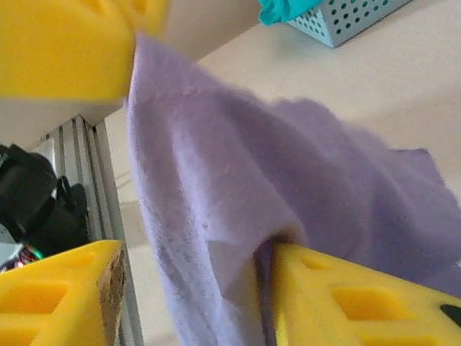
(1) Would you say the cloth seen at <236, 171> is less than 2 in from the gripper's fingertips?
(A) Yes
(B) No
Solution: A
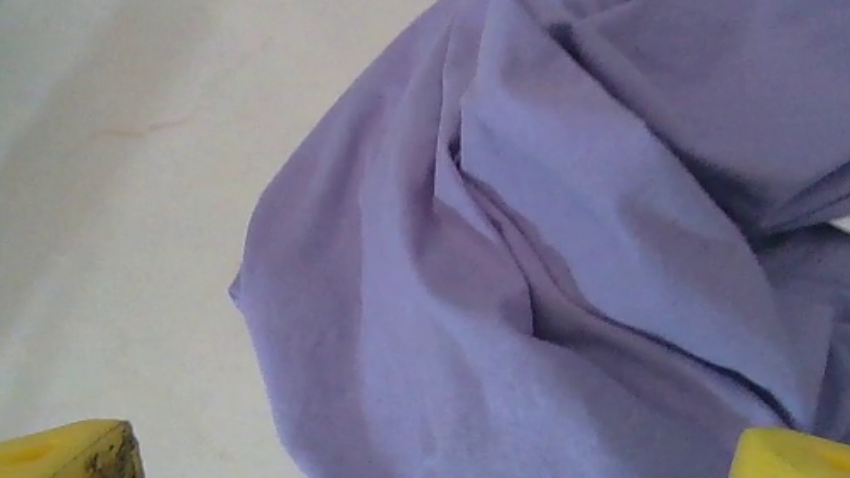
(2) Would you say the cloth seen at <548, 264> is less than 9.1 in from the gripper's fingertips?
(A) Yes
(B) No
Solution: A
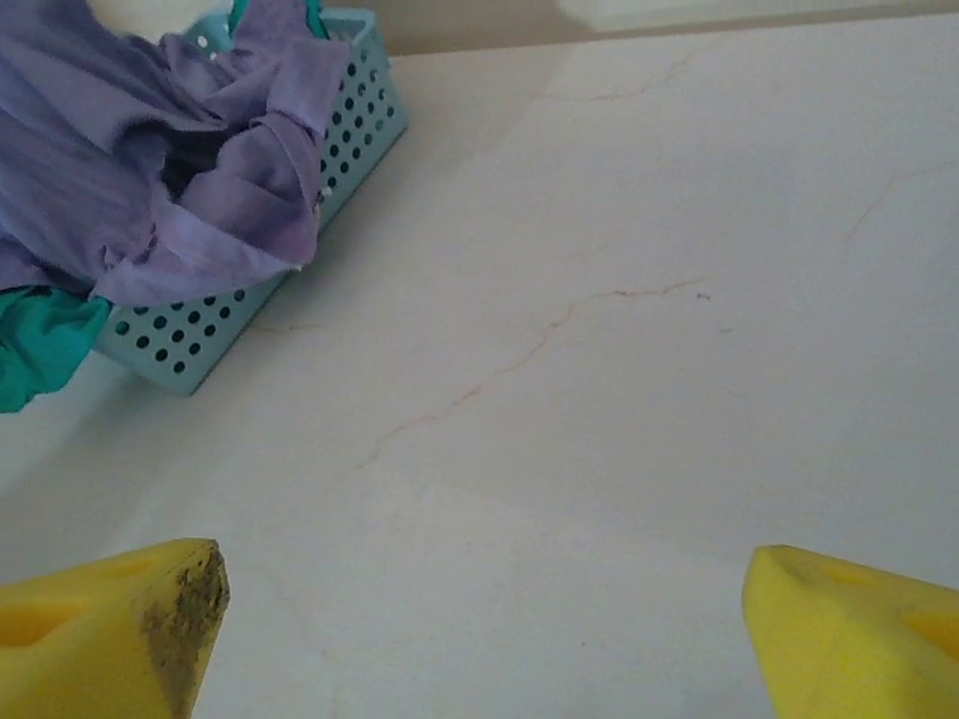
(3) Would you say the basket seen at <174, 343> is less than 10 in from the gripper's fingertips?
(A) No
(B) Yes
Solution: A
